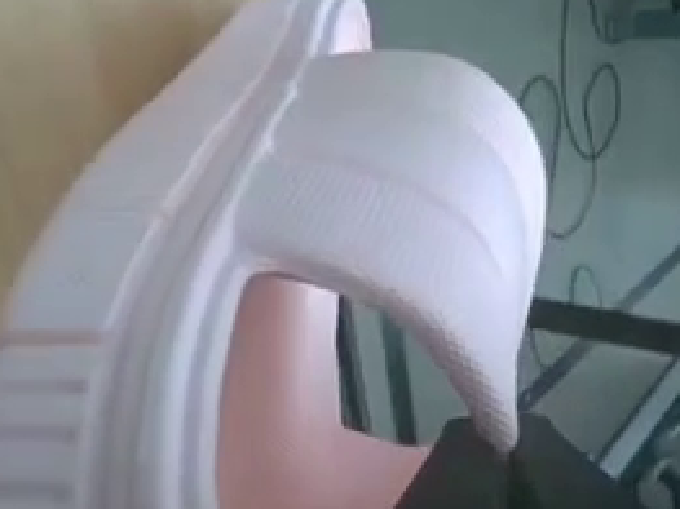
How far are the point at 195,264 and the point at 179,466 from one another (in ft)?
0.07

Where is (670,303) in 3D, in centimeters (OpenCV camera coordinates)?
(126.7, 18.7, 308.3)

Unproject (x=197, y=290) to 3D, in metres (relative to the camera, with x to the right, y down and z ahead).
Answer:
(-0.015, 0.004, 0.094)

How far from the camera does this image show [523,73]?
208.5 cm

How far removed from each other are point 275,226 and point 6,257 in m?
0.14

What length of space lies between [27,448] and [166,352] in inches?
0.65

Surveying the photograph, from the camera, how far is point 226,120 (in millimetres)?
116

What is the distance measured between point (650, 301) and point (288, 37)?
303.5cm

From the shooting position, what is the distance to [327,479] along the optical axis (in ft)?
0.51

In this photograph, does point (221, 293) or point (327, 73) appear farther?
point (327, 73)

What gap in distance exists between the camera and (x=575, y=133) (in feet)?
7.62

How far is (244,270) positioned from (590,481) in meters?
0.05

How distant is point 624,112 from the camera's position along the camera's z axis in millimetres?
2542

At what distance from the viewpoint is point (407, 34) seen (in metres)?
1.73

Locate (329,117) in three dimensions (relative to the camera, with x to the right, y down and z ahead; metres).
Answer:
(-0.001, -0.019, 0.121)

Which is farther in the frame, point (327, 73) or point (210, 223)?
point (327, 73)

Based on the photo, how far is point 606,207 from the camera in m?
2.53

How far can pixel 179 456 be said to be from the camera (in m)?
0.09

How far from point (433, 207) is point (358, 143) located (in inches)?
0.56

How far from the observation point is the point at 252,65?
0.13m

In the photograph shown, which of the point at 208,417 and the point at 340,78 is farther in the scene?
the point at 340,78
